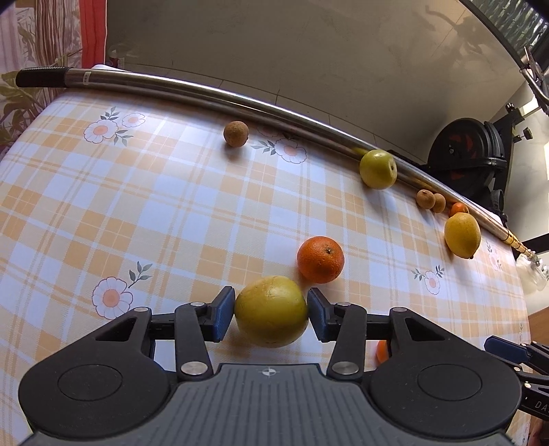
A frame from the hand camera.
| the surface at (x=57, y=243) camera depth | 5.9 in |
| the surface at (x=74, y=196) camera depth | 6.8 in |
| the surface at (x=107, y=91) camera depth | 9.4 in |
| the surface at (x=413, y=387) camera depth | 1.9 in |
